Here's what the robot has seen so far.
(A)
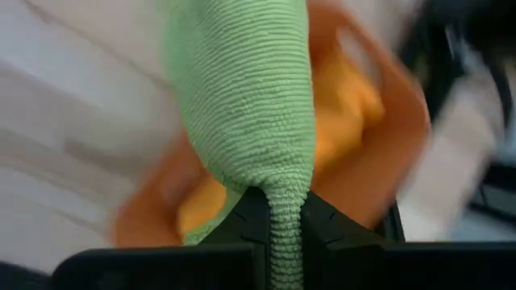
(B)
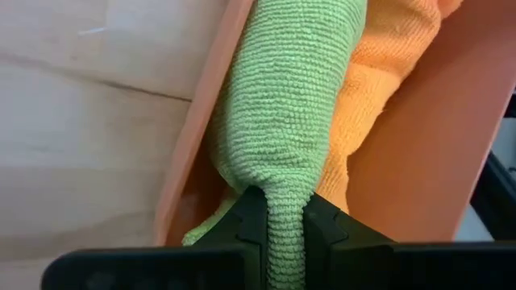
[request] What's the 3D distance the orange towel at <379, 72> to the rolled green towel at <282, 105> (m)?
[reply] ~0.080m.
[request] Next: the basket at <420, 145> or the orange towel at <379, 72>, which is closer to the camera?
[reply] The orange towel.
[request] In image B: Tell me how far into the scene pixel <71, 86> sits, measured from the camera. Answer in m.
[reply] ~0.110m.
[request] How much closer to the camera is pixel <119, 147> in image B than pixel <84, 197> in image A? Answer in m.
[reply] 0.086m.
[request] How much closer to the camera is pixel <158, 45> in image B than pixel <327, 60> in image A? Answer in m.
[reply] 0.104m.
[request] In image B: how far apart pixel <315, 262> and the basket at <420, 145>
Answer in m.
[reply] ~0.131m.
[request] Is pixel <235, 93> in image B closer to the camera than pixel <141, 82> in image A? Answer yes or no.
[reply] Yes.
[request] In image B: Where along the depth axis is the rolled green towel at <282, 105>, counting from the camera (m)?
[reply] ~0.086m.
